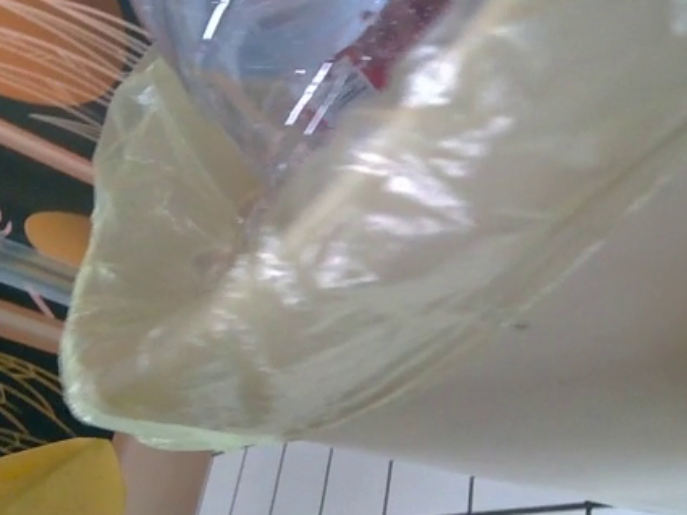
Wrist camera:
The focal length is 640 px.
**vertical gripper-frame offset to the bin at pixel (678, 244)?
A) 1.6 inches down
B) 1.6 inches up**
B)

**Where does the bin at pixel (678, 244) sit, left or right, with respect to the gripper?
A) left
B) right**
B)

